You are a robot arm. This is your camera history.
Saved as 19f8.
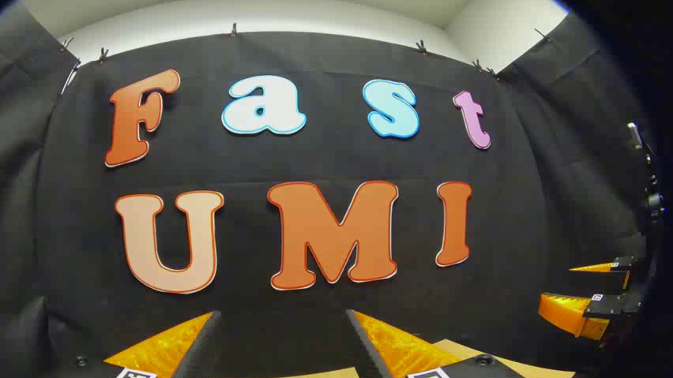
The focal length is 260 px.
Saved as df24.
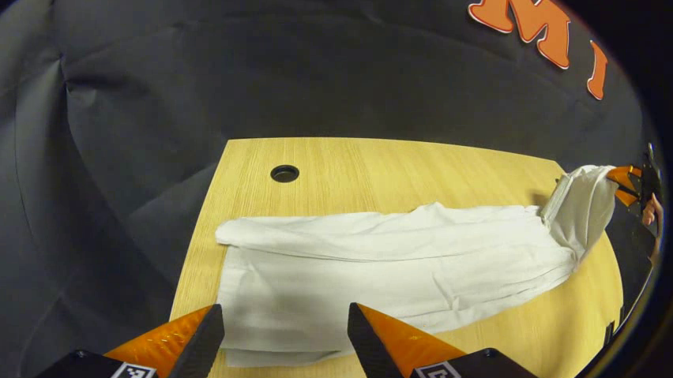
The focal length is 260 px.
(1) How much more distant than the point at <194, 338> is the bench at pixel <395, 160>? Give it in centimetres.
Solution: 47.3
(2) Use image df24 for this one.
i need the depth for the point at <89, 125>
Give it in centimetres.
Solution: 31.6
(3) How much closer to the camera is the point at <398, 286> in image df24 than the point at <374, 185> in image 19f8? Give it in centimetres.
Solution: 37.5
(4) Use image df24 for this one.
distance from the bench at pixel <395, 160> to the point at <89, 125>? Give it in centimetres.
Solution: 67.4
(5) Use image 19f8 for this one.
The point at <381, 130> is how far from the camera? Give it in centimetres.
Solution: 71.2
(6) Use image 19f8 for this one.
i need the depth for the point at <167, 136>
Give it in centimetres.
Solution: 54.7
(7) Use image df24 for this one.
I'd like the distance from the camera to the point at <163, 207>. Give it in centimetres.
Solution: 53.3
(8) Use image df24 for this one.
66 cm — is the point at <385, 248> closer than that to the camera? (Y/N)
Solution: Y
